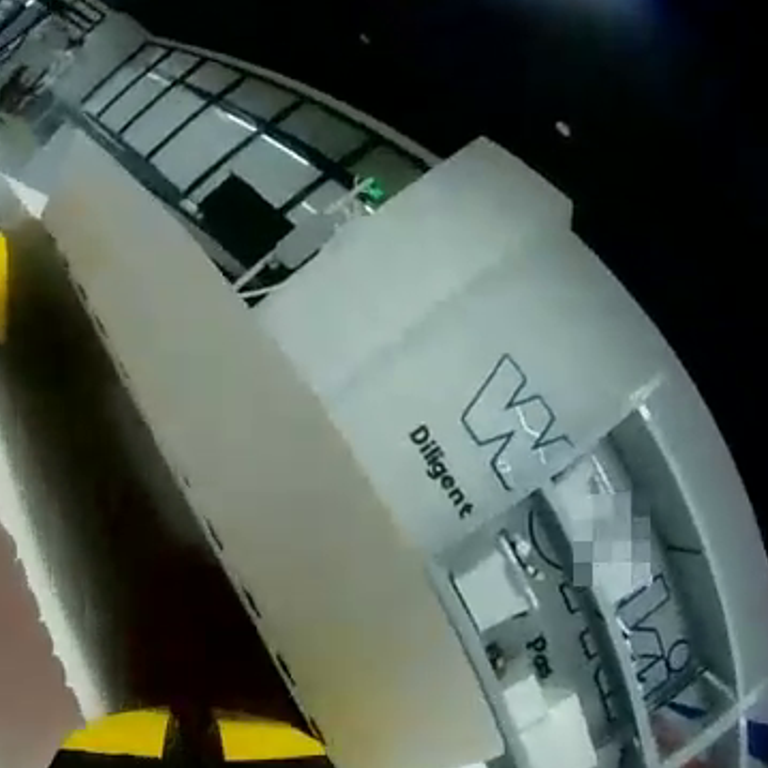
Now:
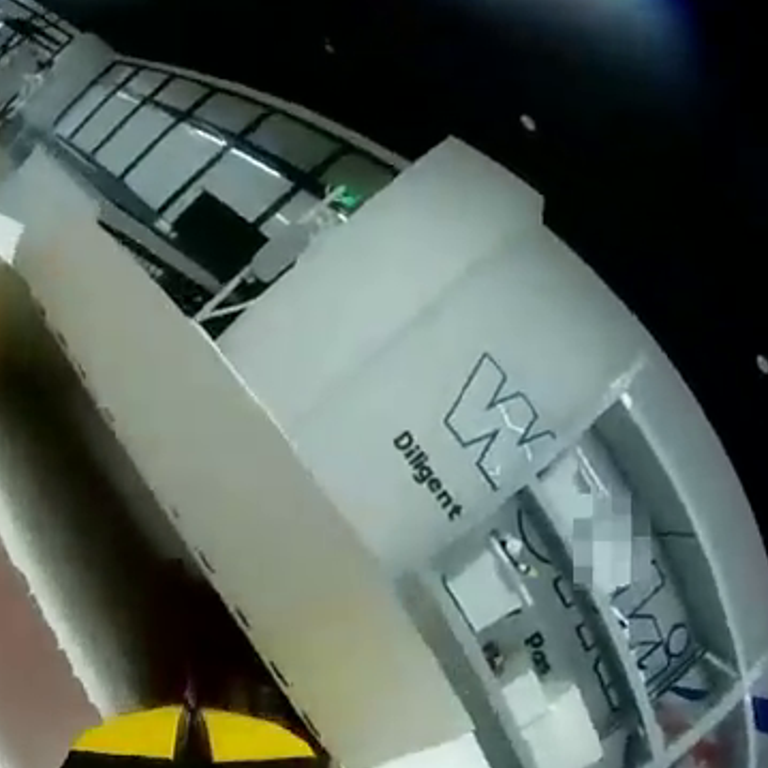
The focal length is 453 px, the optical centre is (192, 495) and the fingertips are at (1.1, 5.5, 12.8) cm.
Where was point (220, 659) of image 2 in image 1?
[221, 654]
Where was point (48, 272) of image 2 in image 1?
[75, 224]
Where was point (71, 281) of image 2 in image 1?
[99, 233]
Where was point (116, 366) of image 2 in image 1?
[140, 324]
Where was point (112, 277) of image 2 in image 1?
[146, 230]
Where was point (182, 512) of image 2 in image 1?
[195, 480]
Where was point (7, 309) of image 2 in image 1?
[29, 260]
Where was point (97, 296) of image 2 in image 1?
[126, 249]
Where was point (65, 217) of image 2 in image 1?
[97, 175]
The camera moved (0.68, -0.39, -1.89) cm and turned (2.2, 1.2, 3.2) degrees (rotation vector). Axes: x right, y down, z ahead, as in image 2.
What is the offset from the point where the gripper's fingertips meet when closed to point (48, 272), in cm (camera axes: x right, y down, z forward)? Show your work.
Same point in image 1: (75, 224)
Lens distortion: too large to triangulate
Estimated depth ≈ 15.8 cm
Right of the camera ≈ -5.7 cm
Down from the camera ≈ -8.9 cm
Offset = (right, down, depth) - fingertips = (-5.7, -8.9, 15.8) - (1.1, 5.5, 12.8) = (-6.8, -14.4, 3.0) cm
If I closed now, would that point be between the fingertips? no
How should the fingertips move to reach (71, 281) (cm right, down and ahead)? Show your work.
Same point in image 1: (99, 233)
Lens distortion: too large to triangulate
Estimated depth ≈ 15.0 cm
Right of the camera ≈ -4.5 cm
Down from the camera ≈ -8.0 cm
Offset = (right, down, depth) - fingertips = (-4.5, -8.0, 15.0) - (1.1, 5.5, 12.8) = (-5.6, -13.5, 2.2) cm
If I closed now, would that point be between the fingertips? no
